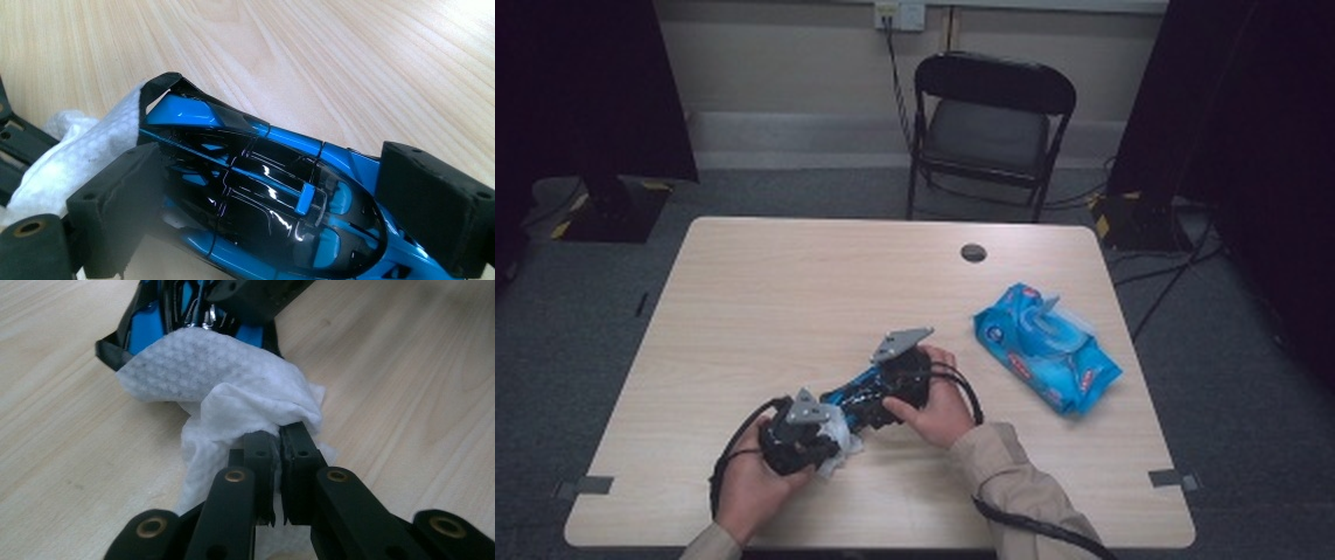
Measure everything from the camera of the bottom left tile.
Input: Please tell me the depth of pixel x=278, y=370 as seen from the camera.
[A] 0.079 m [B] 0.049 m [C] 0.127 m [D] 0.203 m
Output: [A]
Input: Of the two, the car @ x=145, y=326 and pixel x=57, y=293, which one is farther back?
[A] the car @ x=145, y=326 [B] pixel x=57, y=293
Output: [B]
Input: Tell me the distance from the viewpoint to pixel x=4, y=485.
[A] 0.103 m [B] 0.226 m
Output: [A]
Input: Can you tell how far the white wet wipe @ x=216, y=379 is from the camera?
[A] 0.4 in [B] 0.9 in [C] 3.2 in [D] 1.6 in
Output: [C]
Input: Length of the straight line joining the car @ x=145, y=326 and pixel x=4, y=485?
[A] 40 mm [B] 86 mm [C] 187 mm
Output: [B]
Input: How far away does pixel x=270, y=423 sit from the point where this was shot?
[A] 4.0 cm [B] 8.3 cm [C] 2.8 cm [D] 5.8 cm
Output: [B]
